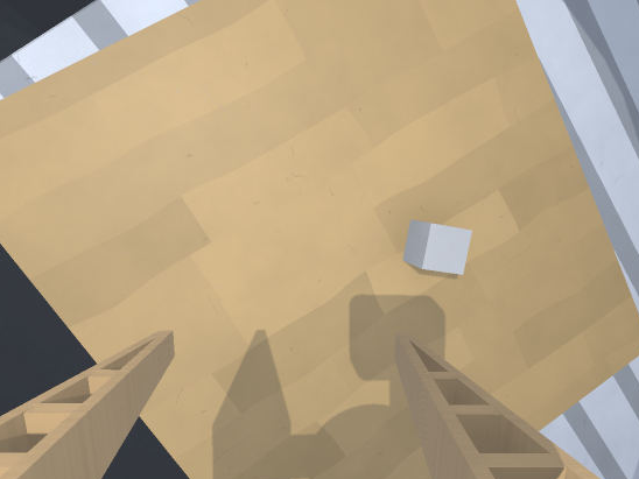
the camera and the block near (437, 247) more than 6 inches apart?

Yes

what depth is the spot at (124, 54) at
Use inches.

Around 8.2 inches

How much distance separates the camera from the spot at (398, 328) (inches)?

Around 10.4 inches

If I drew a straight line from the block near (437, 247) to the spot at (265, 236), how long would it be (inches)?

Around 4.4 inches

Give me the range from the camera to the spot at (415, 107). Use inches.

Around 9.6 inches

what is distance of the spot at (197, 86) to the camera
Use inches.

Around 8.6 inches

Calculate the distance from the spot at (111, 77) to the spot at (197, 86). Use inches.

Around 1.8 inches

